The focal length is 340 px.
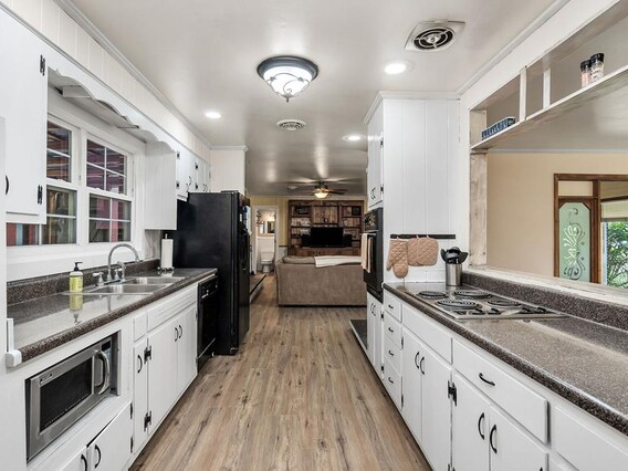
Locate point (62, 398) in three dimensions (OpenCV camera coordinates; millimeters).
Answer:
(-957, 620, 1291)

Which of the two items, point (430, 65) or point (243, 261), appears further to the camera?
point (243, 261)

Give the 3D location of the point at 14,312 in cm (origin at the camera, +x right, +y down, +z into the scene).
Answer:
(-133, 34, 151)

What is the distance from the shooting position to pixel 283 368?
3.20 meters

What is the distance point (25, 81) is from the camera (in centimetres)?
151

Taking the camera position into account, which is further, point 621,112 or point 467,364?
point 621,112

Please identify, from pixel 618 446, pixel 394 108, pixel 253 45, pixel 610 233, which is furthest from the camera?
pixel 610 233

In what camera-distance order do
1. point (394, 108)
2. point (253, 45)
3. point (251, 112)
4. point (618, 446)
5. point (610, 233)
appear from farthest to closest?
1. point (610, 233)
2. point (251, 112)
3. point (394, 108)
4. point (253, 45)
5. point (618, 446)

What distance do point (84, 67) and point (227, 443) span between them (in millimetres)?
2364

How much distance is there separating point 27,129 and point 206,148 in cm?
299

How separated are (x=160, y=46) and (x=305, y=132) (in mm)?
2051

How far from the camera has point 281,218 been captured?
10755 millimetres

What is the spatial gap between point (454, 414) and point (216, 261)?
8.76 feet

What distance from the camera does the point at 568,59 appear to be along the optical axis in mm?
2300

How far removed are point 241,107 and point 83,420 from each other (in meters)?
2.70

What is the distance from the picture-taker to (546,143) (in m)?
4.31

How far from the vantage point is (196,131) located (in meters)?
3.92

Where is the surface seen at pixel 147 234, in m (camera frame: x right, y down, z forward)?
(-1.61, -0.01, 3.29)

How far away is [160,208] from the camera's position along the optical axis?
321 cm

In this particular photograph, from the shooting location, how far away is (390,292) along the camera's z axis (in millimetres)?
2525

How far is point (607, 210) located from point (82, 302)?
6238 mm

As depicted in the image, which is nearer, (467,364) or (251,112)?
(467,364)

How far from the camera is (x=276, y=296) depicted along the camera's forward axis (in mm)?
6209
